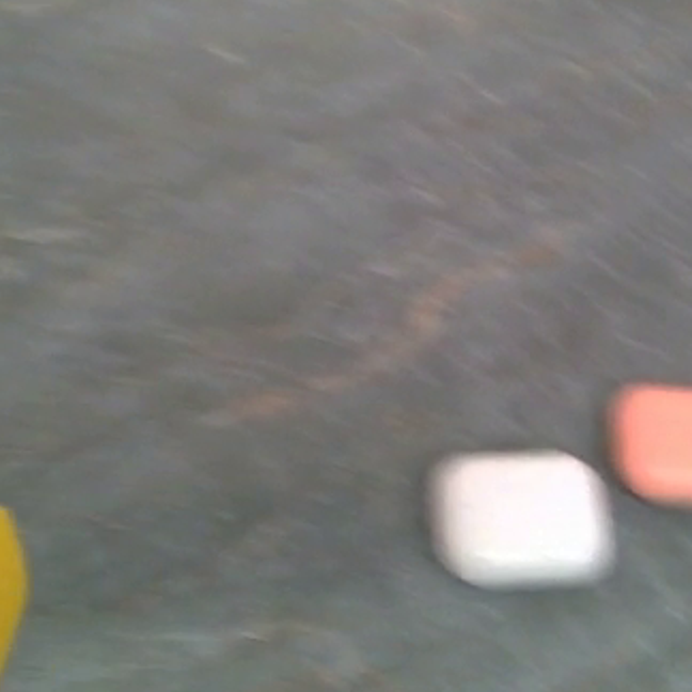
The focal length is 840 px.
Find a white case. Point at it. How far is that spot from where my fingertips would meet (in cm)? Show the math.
Where the fingertips would meet: pixel (427, 550), depth ≈ 9.4 cm
White case: pixel (517, 517), depth ≈ 29.1 cm
Forward = object depth − fingertip depth = 29.1 − 9.4 = 19.7 cm
Right of the fingertips ≈ 3.4 cm
Down from the fingertips ≈ 6.2 cm
Total distance = √(forward² + right² + down²) = √(19.7² + 3.4² + 6.2²) = 20.9 cm
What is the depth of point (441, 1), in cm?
49.8
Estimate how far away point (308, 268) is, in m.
0.371
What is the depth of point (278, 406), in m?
0.329
